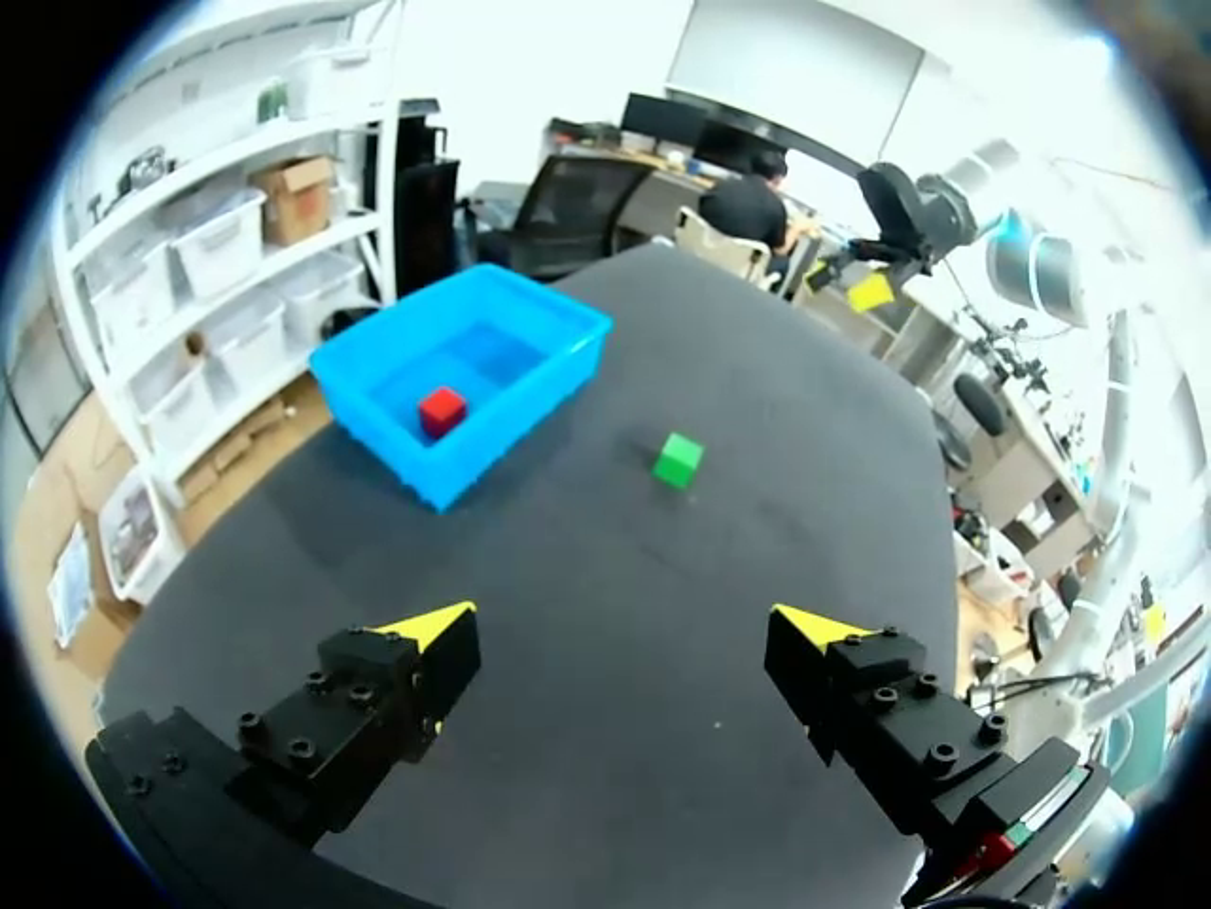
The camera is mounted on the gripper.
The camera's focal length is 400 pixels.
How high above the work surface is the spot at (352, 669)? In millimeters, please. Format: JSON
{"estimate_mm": 174}

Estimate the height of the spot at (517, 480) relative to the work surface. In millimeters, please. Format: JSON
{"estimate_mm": 0}

